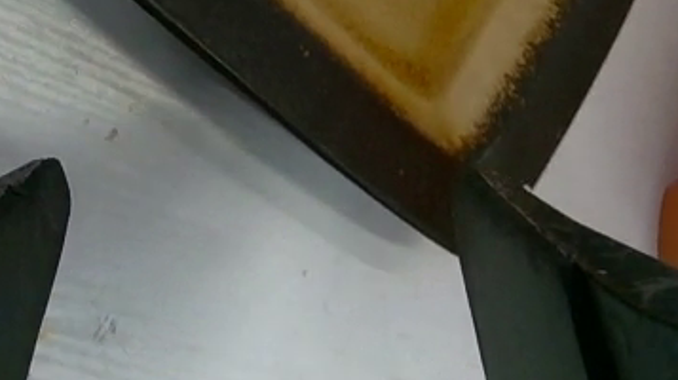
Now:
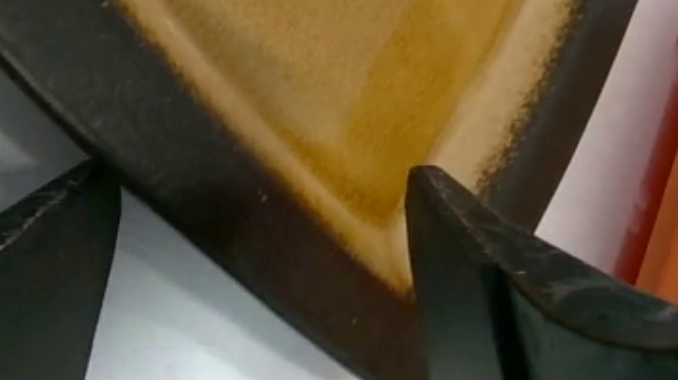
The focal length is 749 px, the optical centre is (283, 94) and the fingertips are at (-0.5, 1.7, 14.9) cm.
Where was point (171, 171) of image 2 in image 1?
[216, 25]
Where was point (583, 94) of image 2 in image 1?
out of view
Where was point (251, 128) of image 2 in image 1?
out of view
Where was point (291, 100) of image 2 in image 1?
out of view
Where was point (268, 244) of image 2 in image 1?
[316, 98]
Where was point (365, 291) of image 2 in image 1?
[412, 146]
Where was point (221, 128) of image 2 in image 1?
out of view
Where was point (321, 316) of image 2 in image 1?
[371, 166]
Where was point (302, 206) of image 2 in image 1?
[346, 65]
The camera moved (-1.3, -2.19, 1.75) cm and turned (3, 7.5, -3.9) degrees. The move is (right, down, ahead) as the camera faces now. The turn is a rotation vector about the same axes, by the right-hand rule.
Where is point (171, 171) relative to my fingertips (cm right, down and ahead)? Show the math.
In image 1: (216, 25)
Lens distortion: small
With the camera's turn undone = (216, 25) rotated by (-3, -7.5, 3.9) degrees = (120, 56)
Disparity in y = 56 - 171 = -115 px
Pixels from centre = 56 - 94 = -38 px
Depth = (focal length * move down - pixels from centre * move ahead) / disparity = (749 * (-2.19) - (-38) * 1.75) / (-115) = (-1640.31 - (-66.5)) / (-115) = -1573.81 / (-115) = 13.7 cm
Right of the camera = (x - centre x) * depth / focal length = (171 - 283) * 13.7 / 749 = -2.0 cm
Down from the camera = (y - centre y) * depth / focal length = (171 - 94) * 13.7 / 749 = 1.4 cm
Offset = (right, down, depth) - fingertips = (-2.0, 1.4, 13.7) - (-0.5, 1.7, 14.9) = (-1.5, -0.3, -1.2) cm
Between the fingers? maybe
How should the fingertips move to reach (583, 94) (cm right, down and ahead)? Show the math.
In image 1: out of view, so can't triangulate
Estimated depth ≈ 23.6 cm
Right of the camera = (x - centre x) * depth / focal length = (583 - 283) * 23.6 / 749 = 9.5 cm
Down from the camera = (y - centre y) * depth / focal length = (94 - 94) * 23.6 / 749 = 0.0 cm
Offset = (right, down, depth) - fingertips = (9.5, 0.0, 23.6) - (-0.5, 1.7, 14.9) = (10.0, -1.7, 8.7) cm
Between the fingers? no
